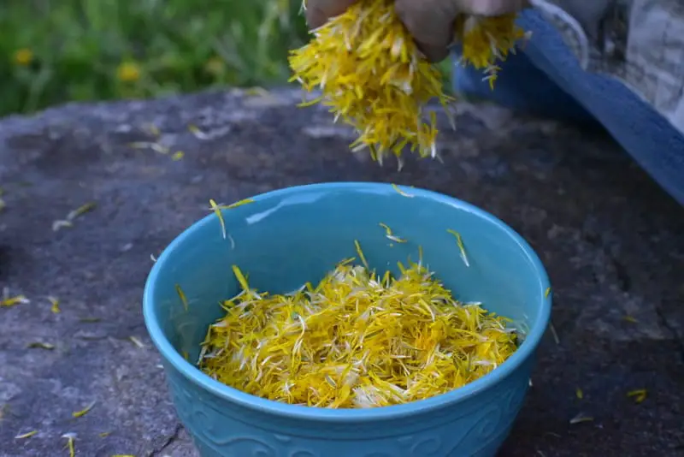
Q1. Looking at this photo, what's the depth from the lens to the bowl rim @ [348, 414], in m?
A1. 0.469 m

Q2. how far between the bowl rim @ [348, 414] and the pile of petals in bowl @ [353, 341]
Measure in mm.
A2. 82 mm

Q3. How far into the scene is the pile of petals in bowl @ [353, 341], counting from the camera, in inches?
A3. 21.6 in

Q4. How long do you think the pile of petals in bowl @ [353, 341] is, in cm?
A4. 12.8 cm

